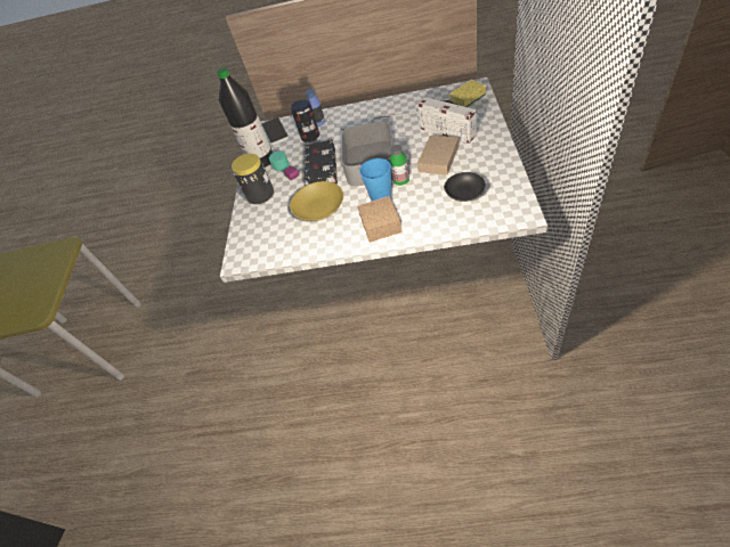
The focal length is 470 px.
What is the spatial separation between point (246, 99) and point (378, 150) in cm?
41.0

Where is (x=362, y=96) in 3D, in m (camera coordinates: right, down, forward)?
(-0.011, -0.714, 1.881)

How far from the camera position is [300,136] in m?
1.531

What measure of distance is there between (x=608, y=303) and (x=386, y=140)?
1053mm

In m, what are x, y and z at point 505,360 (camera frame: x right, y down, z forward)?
(0.514, 0.319, 1.705)

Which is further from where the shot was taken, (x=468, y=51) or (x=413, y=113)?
(x=468, y=51)

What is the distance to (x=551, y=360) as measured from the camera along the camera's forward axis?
1673 millimetres

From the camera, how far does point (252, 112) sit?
137.5 centimetres

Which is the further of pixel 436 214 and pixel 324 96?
pixel 324 96

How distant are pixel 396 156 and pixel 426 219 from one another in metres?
0.191

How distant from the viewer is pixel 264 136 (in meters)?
1.446

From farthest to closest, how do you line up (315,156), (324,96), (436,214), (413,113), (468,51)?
(324,96) > (468,51) > (413,113) > (315,156) > (436,214)

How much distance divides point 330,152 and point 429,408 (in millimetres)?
938

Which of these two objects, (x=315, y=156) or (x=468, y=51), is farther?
(x=468, y=51)

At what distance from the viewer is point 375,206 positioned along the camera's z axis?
48.03 inches

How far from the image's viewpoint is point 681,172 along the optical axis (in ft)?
6.898

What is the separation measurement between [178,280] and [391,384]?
1203 mm

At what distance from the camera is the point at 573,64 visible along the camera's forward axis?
106.7 centimetres

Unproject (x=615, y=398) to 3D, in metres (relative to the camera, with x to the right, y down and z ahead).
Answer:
(0.832, 0.415, 1.552)

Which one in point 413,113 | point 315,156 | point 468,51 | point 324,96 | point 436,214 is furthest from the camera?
point 324,96

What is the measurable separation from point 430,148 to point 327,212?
0.353m

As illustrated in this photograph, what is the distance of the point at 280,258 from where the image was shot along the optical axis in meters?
1.239

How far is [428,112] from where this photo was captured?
1.400 meters
